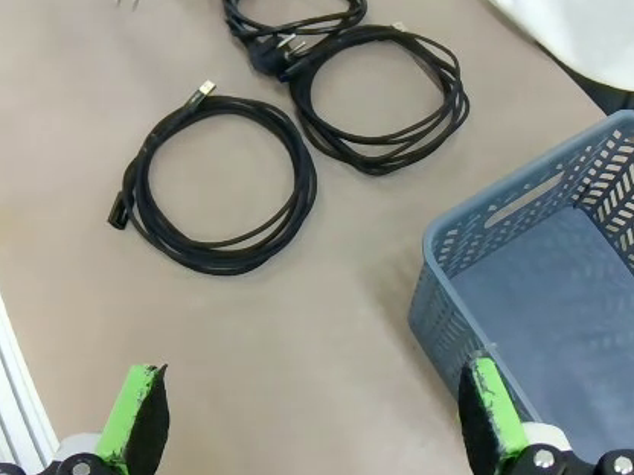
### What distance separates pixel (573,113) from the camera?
approximately 521 mm

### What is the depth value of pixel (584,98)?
approximately 533 mm

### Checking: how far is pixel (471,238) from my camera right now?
approximately 377 mm

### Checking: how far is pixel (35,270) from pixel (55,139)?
approximately 139 mm

